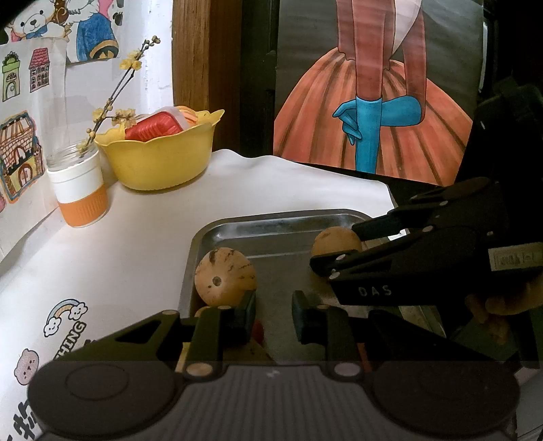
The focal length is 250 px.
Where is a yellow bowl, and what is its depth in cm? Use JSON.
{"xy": [161, 163], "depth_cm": 31.0}
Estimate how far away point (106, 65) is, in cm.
28.4
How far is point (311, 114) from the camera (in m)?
0.619
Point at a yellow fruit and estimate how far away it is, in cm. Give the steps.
Pixel: (223, 276)
Edge pixels: (201, 298), (246, 257)
Size in the image = sqrt((246 - 201)^2 + (298 - 257)^2) = 61 px
Real size: about 4.7 cm
Depth = focal length * real size / size in the image = 250 * 4.7 / 61 = 19.3 cm
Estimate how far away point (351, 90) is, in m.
0.558
